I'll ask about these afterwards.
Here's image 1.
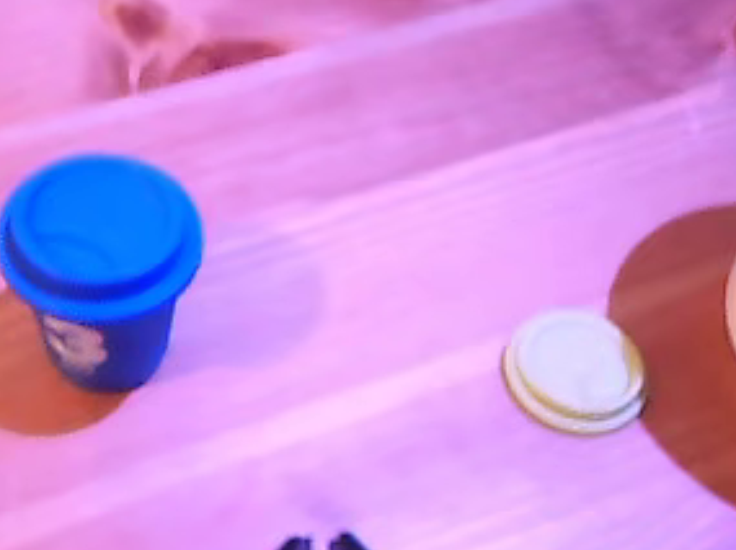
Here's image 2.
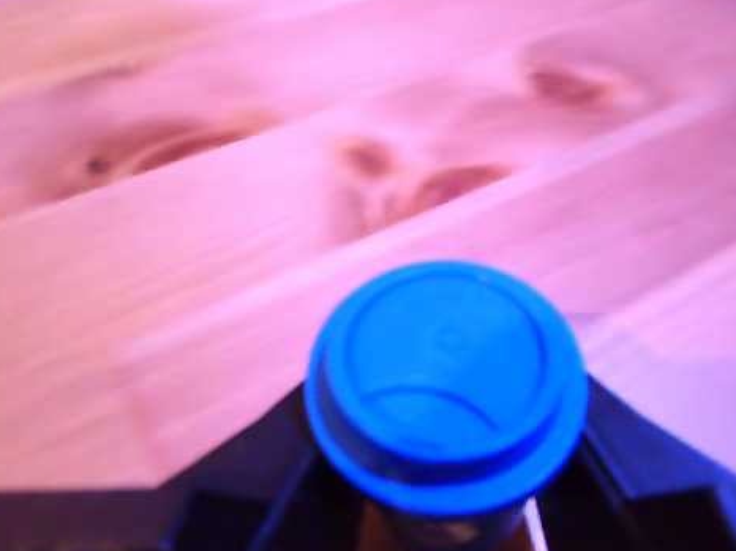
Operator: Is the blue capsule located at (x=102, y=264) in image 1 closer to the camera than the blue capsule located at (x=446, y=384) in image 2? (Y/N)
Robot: N
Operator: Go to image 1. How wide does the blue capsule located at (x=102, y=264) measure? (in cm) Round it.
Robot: 3 cm
